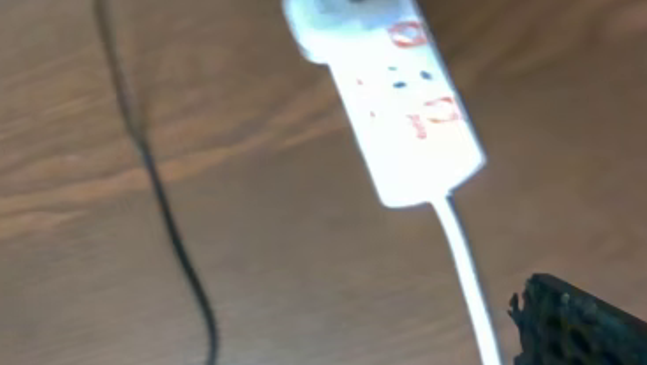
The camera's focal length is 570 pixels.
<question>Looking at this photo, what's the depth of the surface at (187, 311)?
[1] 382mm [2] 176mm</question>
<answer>[1]</answer>
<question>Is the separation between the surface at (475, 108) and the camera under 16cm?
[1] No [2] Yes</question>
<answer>[1]</answer>
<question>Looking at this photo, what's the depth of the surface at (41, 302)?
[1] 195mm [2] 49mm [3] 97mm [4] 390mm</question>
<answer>[4]</answer>
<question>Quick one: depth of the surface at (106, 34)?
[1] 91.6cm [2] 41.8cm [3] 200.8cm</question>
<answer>[2]</answer>
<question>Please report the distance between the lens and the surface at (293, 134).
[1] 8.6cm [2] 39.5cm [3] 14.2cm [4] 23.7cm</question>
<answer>[2]</answer>
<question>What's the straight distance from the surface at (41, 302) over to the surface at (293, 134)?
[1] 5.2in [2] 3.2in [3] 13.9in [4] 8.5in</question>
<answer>[4]</answer>
